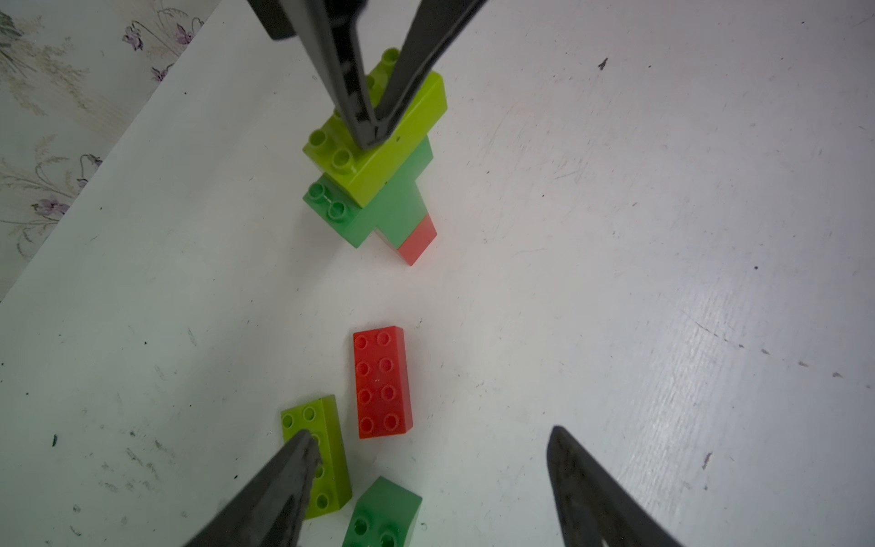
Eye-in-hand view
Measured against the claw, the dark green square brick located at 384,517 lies left.
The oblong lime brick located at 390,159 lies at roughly 135 millimetres from the camera.
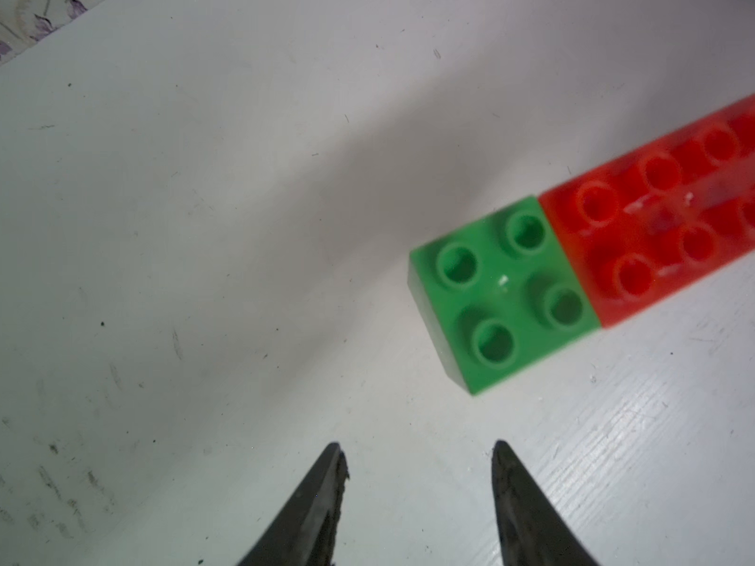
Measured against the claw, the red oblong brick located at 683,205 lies right.
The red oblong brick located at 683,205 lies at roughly 73 millimetres from the camera.
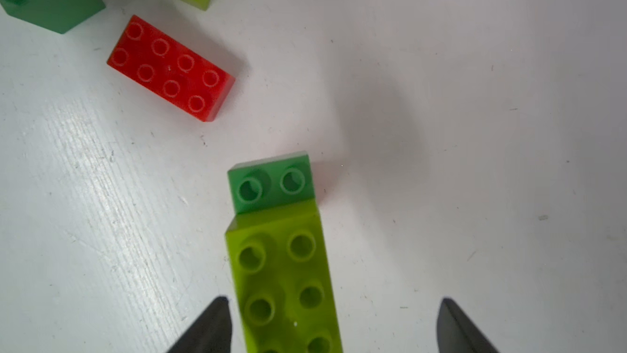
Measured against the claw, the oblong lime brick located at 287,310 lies left.
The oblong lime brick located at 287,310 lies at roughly 105 millimetres from the camera.
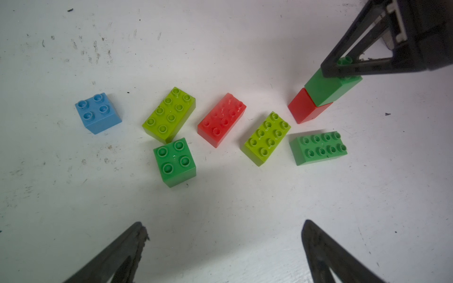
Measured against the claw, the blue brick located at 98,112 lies left.
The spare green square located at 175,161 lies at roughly 149 millimetres from the camera.
